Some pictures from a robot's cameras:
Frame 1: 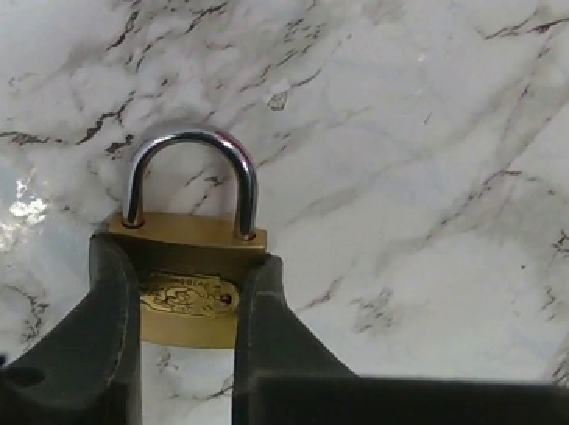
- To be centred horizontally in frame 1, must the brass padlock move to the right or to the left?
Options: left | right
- right
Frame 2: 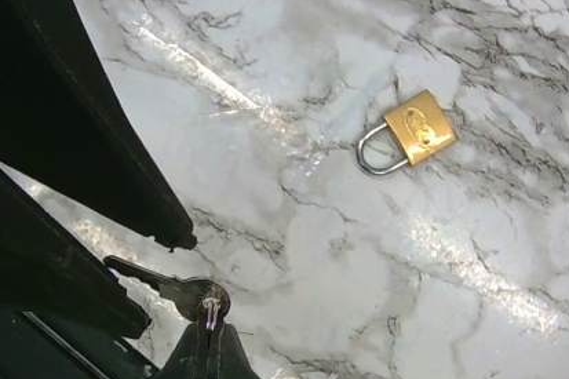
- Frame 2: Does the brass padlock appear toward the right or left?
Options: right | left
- right
